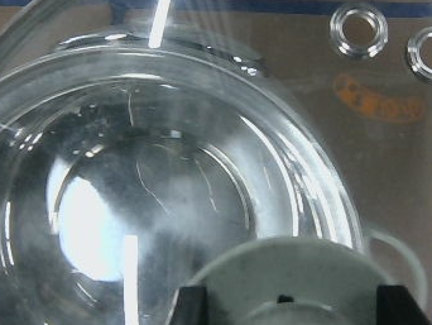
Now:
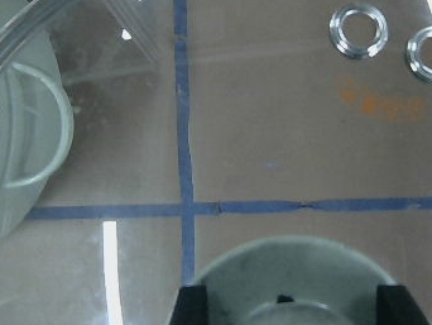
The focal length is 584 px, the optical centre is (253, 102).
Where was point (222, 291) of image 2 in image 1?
moved
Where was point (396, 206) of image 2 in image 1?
out of view
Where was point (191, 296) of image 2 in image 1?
on the gripper
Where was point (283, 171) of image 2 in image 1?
out of view
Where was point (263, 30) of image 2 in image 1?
out of view
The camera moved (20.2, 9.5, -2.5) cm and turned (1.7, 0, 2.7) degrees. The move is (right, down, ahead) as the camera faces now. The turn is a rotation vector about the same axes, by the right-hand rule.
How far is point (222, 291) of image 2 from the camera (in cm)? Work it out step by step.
In image 1: it moved, so can't triangulate
Estimated depth ≈ 15.5 cm
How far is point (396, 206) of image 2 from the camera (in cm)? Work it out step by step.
In image 1: out of view, so can't triangulate
Estimated depth ≈ 46.0 cm
